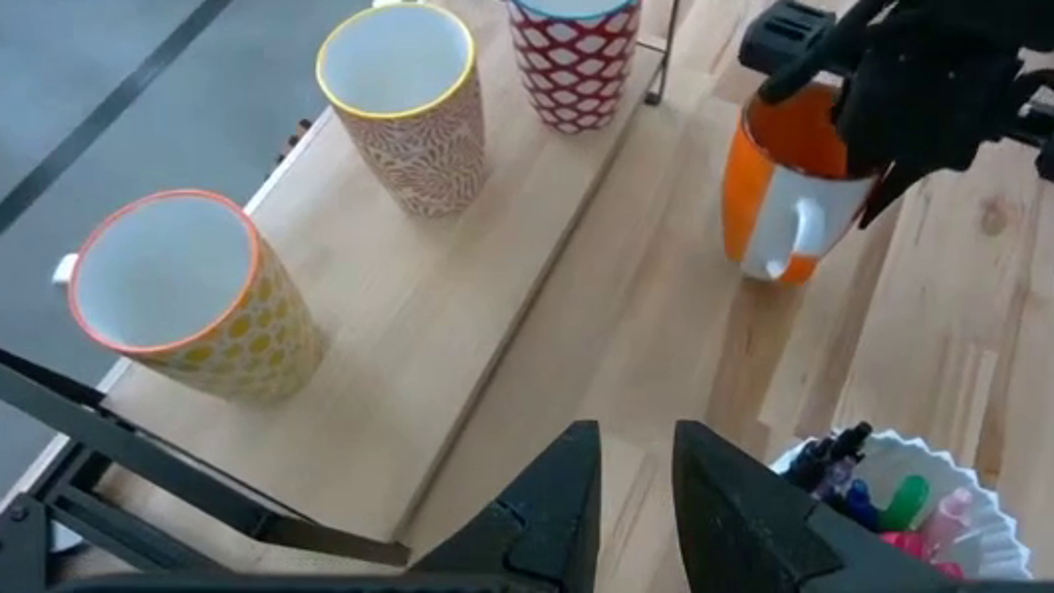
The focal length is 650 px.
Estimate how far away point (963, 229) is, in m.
0.470
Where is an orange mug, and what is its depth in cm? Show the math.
Location: (794, 201)
Edge pixels: (725, 183), (874, 183)
Size in the image = 874 - 725 = 149 px
Physical size ≈ 8.1 cm
Distance = focal length × physical size / size in the image = 650 × 8.1 / 149 = 35.3 cm
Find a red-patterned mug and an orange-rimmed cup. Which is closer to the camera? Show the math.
Red-patterned mug: pixel (574, 12), depth ≈ 38.8 cm
Orange-rimmed cup: pixel (181, 294), depth ≈ 31.3 cm
Comparison: 31.3 < 38.8
Answer: orange-rimmed cup
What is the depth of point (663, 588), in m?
0.371
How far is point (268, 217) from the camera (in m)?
0.426
